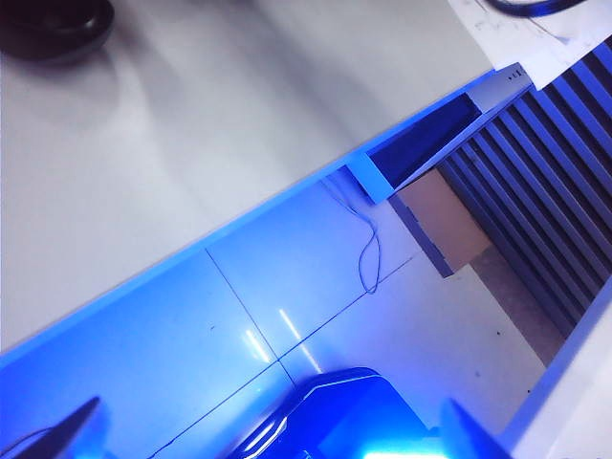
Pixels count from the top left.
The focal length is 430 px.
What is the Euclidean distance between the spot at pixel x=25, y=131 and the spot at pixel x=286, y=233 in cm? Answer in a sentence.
The spot at pixel x=25, y=131 and the spot at pixel x=286, y=233 are 85.7 centimeters apart.
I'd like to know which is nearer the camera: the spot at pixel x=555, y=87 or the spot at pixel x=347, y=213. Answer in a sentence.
Looking at the spot at pixel x=555, y=87 and the spot at pixel x=347, y=213, the camera sits closer to the spot at pixel x=555, y=87.
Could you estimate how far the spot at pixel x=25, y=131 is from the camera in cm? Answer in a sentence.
The distance between the lens and the spot at pixel x=25, y=131 is 24.7 centimeters.
